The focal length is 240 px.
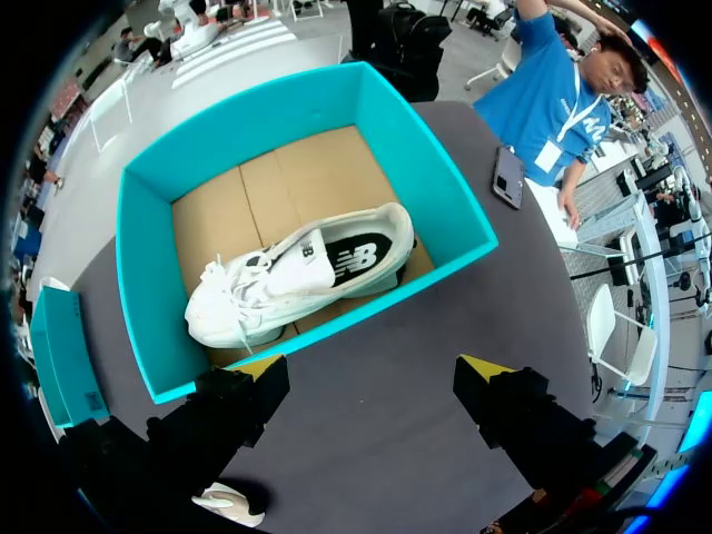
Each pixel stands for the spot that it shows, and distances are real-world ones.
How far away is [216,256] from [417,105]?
18.95 inches

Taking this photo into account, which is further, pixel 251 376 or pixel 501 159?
pixel 501 159

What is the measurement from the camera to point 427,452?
282 millimetres

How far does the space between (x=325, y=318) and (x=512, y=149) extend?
0.528 m

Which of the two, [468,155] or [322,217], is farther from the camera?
[468,155]

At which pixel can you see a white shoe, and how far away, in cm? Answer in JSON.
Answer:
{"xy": [299, 273], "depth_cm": 20.0}

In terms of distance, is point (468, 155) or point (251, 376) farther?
point (468, 155)

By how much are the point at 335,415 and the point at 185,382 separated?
0.661ft

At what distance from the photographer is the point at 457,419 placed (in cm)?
29.9

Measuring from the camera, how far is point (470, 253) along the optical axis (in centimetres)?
19.4

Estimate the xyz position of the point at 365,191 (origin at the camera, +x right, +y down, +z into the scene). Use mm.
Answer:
(-10, -121, 334)

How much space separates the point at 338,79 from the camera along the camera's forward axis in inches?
9.42

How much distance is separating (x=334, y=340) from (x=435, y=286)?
0.527 feet

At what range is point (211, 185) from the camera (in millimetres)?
296

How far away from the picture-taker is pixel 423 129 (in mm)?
213

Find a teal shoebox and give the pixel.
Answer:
(146, 289)

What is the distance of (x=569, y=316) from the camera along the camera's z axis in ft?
1.209

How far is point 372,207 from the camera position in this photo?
0.331 m

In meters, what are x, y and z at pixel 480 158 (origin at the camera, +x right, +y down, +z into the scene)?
(0.216, -0.231, 0.395)
